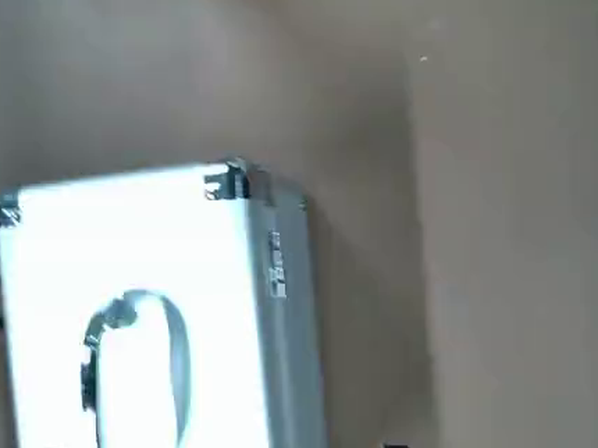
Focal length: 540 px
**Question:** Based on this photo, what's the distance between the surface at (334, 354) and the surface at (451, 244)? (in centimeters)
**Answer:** 12.0 cm

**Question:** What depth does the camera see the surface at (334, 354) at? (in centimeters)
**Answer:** 41.4 cm

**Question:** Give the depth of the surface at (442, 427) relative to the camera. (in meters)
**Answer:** 0.397 m

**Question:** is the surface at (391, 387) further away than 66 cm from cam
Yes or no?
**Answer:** no

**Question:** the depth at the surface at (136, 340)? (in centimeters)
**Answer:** 27.4 cm

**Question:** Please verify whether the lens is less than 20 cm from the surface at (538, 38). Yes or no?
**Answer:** no

